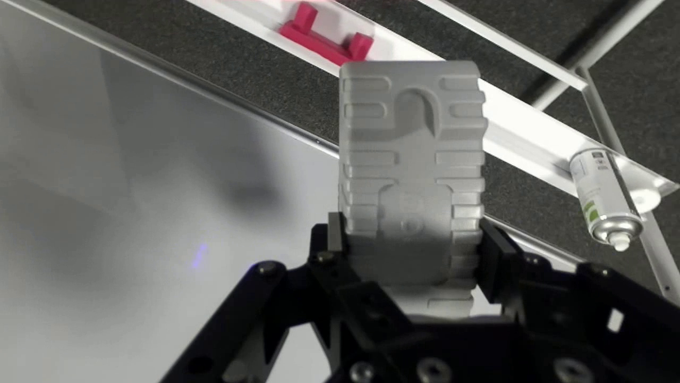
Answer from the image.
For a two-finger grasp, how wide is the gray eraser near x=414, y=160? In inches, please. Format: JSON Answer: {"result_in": 2.1}
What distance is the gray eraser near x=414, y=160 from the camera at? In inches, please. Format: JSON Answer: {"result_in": 5.7}
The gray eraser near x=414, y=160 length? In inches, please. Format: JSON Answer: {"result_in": 3.4}
